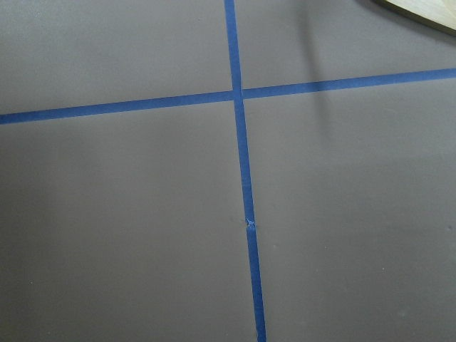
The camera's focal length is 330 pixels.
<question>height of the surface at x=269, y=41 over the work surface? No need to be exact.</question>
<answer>0 millimeters</answer>
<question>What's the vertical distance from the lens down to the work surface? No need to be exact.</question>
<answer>339 millimeters</answer>
